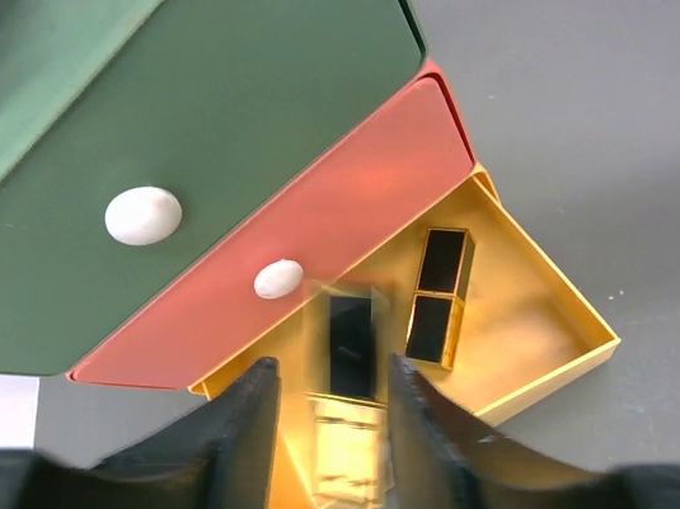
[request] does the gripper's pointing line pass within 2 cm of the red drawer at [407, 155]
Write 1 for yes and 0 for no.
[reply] 0
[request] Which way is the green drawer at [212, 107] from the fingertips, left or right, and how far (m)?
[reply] The left/right displacement of the green drawer at [212, 107] relative to the tool tip is 0.031 m to the left.
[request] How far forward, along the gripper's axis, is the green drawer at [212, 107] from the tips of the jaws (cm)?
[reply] Ignoring sideways offset, the green drawer at [212, 107] is ahead of the fingertips along the approach axis by 4.0 cm.
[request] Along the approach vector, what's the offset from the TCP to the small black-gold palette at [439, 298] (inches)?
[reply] Along the gripper's pointing direction, the small black-gold palette at [439, 298] lies ahead of the fingertips by 3.5 in.
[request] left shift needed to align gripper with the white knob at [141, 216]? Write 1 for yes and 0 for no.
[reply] 1
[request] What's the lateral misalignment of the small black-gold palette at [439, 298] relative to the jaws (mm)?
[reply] Laterally, the small black-gold palette at [439, 298] lies away from the gripper tips by 56 mm to the right.
